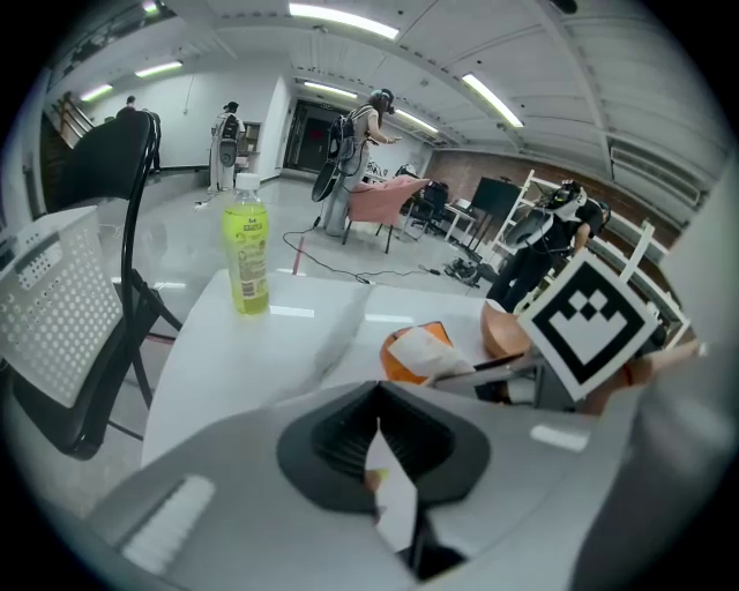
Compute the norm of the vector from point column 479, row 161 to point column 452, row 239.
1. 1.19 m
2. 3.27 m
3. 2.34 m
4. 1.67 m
3
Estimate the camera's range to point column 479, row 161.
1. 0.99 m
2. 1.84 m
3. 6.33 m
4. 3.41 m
4
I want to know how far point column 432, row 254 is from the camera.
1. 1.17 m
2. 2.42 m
2
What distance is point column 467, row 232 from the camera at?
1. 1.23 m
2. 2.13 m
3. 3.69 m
3
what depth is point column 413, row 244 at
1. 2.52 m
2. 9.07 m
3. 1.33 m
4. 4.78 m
1
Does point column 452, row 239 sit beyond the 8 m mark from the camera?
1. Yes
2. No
2
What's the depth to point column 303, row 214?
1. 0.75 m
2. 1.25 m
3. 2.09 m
3
